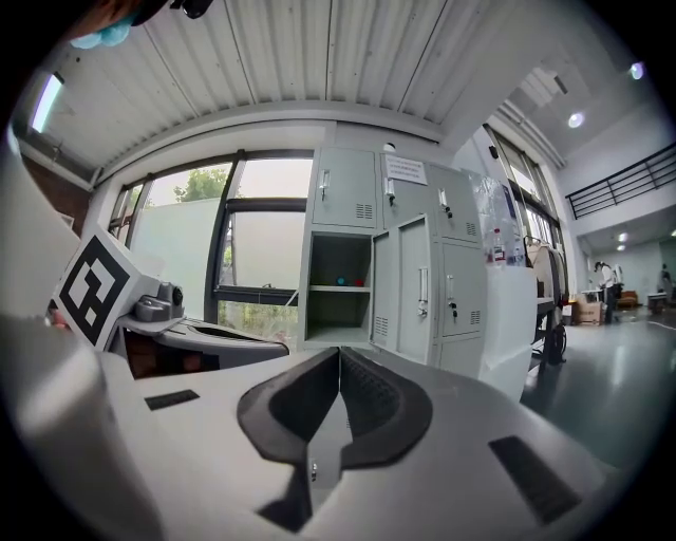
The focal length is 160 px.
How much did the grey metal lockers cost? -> The photo can't tell us what the lockers cost.
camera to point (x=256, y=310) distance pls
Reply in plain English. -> From where the picture was taken, point (x=256, y=310) is about 1353mm away.
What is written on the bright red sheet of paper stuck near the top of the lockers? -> The sheet near the top of the lockers is white, not red, and its writing is too small to read.
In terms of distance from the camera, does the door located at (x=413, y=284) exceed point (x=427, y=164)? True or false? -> False.
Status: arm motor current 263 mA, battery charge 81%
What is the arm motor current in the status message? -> 263 mA
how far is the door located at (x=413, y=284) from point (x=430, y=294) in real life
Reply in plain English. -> A straight line from point (x=430, y=294) to the door located at (x=413, y=284) would be 72mm long.
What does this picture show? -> A wide-angle view over a gripper's black fingertips shows grey metal lockers with one door open, large windows beside them, and an indoor hall stretching off to the right.
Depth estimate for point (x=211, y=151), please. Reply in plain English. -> Measured from the camera, point (x=211, y=151) is 1285mm away.
